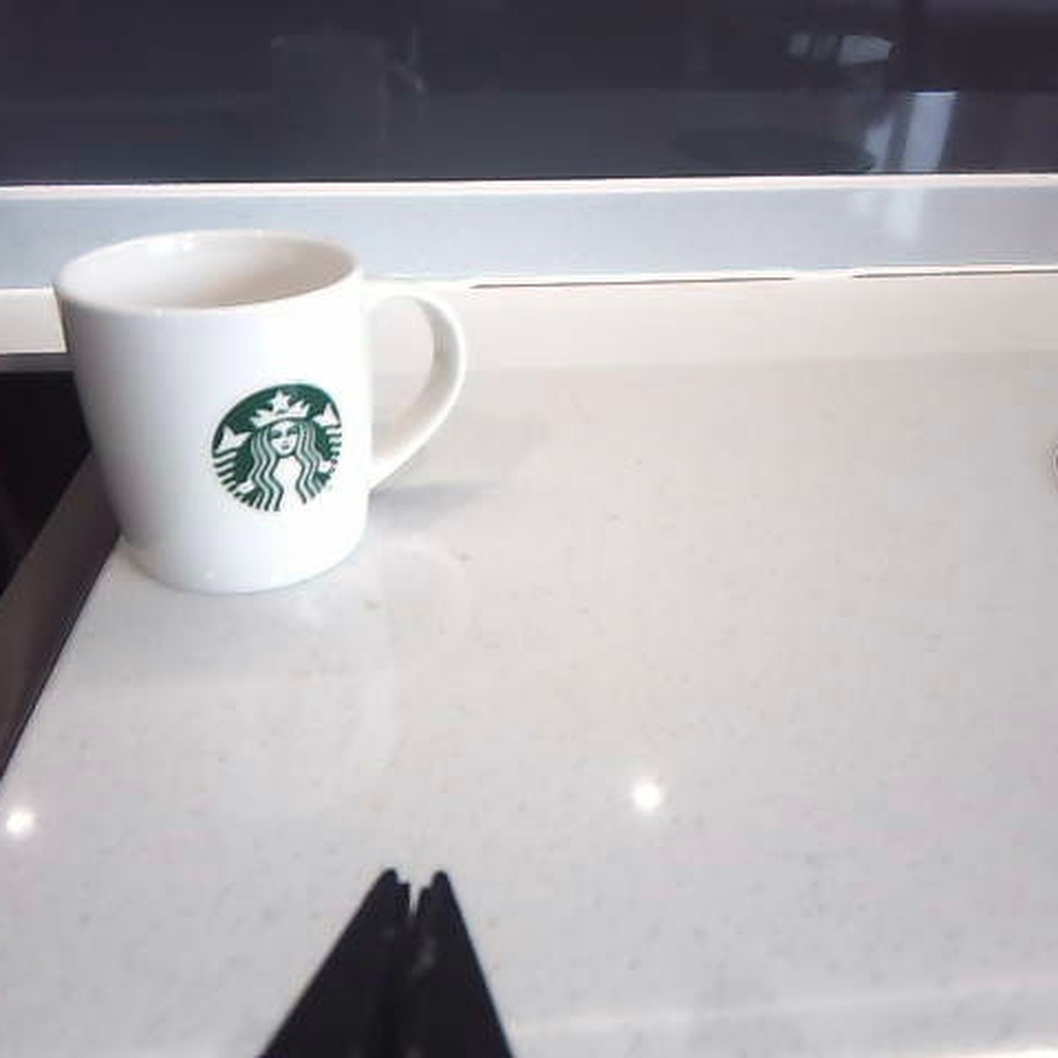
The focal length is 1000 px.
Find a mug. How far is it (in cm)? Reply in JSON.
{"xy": [219, 342], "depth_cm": 26.2}
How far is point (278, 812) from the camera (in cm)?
23.0
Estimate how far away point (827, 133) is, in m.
0.594
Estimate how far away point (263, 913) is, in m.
0.205
